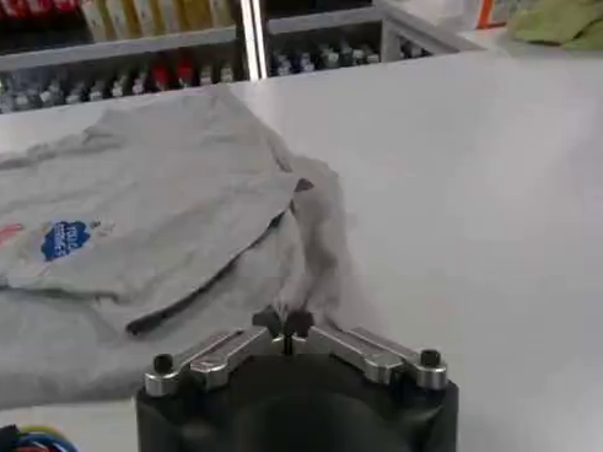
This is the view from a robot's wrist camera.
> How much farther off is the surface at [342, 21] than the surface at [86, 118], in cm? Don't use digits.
Seventy-one centimetres
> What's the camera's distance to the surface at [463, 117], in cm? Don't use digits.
Forty-five centimetres
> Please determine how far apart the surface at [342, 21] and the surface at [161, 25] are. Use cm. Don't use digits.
Fifty-four centimetres
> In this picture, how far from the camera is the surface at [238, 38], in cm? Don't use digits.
One hundred twenty centimetres
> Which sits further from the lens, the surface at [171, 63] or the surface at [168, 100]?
The surface at [171, 63]
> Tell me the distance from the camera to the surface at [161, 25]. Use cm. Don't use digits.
One hundred eighteen centimetres
